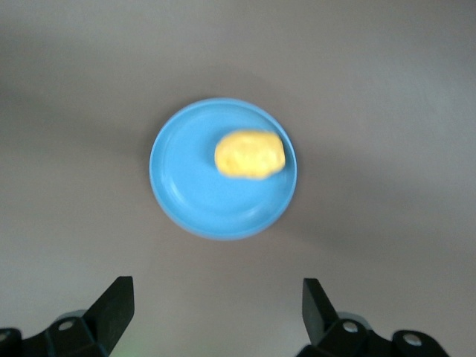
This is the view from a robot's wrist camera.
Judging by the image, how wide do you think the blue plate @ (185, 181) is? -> 197 millimetres.
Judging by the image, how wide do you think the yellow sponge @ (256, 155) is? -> 59 millimetres.
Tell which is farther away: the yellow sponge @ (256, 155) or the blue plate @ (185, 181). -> The blue plate.
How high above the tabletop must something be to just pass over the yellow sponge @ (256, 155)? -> 48 millimetres.
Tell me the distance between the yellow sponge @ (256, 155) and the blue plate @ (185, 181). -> 117 millimetres.
